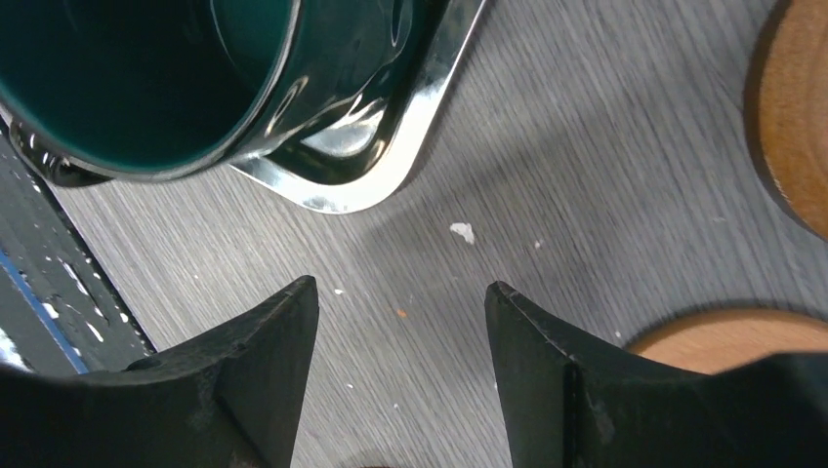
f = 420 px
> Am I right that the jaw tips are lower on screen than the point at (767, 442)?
No.
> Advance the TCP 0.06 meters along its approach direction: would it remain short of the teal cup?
No.
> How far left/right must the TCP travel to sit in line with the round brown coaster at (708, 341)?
Right 0.102 meters.
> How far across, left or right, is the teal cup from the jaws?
Left 0.069 meters.
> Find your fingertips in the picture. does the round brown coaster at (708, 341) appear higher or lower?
Lower.
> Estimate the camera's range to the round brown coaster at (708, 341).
0.139 meters.
